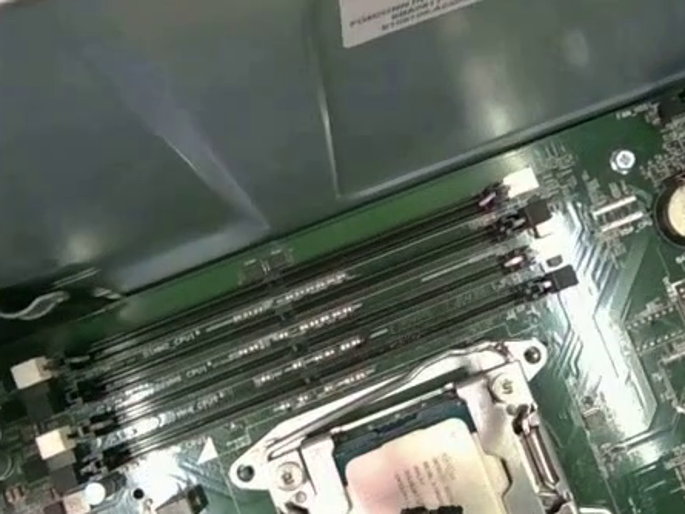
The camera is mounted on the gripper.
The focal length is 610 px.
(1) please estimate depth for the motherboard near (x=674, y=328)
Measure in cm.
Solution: 18.7 centimetres
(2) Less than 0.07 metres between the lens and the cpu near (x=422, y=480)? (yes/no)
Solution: no
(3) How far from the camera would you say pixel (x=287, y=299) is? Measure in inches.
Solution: 7.5 inches
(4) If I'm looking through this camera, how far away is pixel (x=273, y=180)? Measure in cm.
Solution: 14.2 centimetres
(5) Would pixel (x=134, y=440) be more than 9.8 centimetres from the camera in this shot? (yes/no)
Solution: yes
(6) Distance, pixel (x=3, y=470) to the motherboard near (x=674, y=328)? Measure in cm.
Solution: 21.1 centimetres
